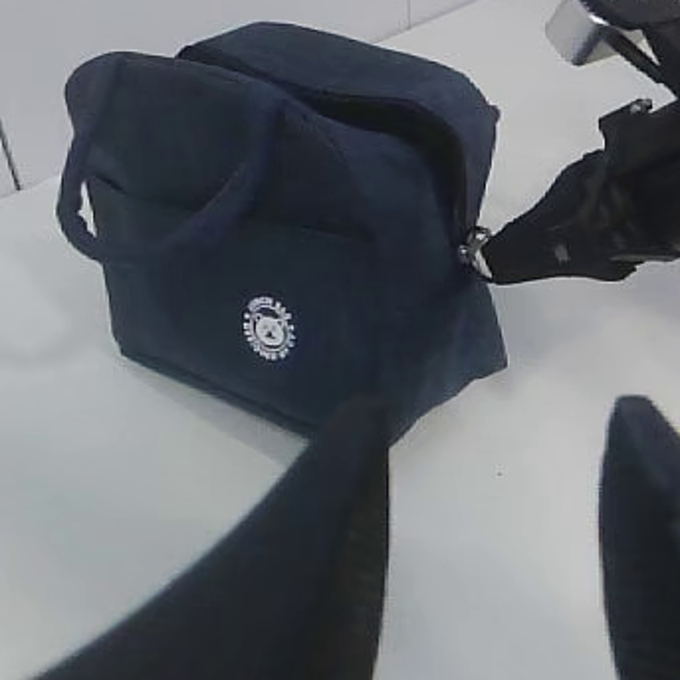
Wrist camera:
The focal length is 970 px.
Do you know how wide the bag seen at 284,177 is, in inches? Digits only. 8.1
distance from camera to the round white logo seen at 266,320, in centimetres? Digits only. 47.4
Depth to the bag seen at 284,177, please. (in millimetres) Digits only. 438
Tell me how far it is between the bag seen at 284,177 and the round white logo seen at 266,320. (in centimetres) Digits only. 7.9
